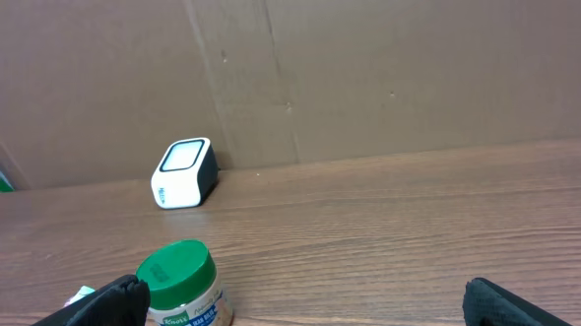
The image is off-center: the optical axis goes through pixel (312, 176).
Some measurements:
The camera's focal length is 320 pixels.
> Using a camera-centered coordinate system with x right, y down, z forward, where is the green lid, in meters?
[-0.117, 0.083, 0.280]
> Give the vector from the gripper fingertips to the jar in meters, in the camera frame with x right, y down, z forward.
[-0.104, 0.078, 0.179]
